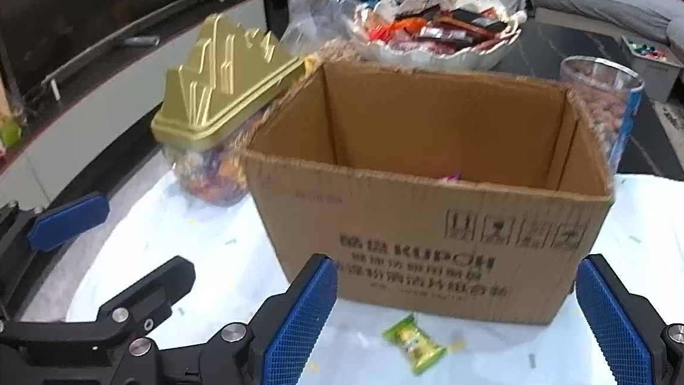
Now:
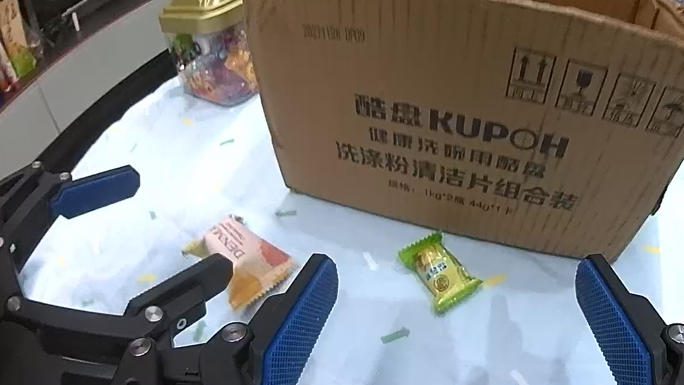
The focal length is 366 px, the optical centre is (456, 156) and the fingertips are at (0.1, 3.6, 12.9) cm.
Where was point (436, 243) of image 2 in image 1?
[410, 324]
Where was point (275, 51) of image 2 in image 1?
[273, 202]
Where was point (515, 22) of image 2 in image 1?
[444, 196]
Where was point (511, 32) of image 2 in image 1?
[443, 201]
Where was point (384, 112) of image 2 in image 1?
[361, 245]
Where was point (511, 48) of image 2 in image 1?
[445, 210]
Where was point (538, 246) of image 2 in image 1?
[489, 317]
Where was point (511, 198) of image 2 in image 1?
[460, 291]
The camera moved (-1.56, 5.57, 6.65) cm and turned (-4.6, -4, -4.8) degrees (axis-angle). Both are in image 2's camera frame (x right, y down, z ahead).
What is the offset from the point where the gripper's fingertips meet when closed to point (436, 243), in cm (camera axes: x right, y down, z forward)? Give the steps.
Match in image 1: (410, 324)
Lens distortion: too large to triangulate
Depth ≈ 20.5 cm
Right of the camera ≈ -1.2 cm
Down from the camera ≈ 5.0 cm
Offset = (right, down, depth) − fingertips = (-1.2, 5.0, 20.5) − (0.1, 3.6, 12.9) = (-1.3, 1.4, 7.6) cm
Between the fingers? no
